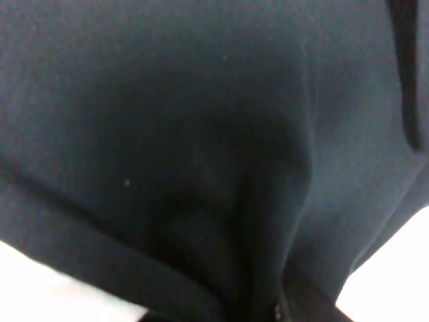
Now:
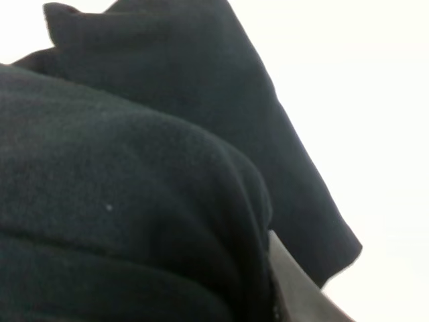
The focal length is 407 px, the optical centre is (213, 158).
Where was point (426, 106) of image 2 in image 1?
out of view
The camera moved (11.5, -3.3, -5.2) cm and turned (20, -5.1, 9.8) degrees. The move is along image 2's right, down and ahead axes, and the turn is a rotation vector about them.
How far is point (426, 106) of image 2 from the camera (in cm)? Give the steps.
Match in image 1: out of view, so can't triangulate
Depth by eye ≈ 37.9 cm
